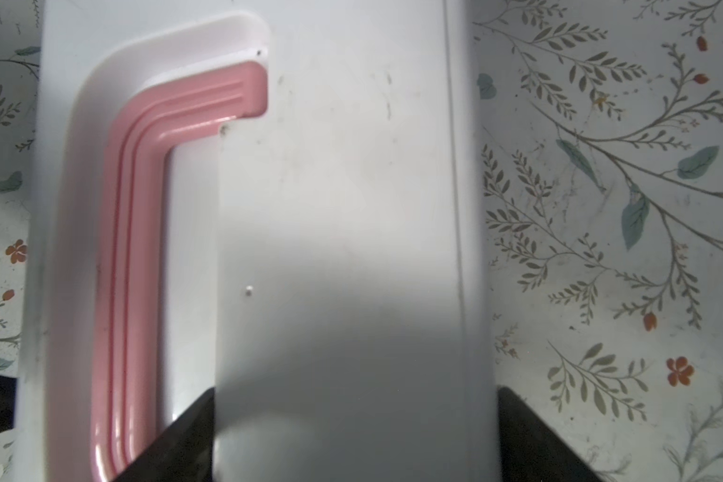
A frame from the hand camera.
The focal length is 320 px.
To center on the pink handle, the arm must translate left.
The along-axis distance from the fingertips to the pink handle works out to 0.04 m.
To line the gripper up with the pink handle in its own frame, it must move 0.07 m up.
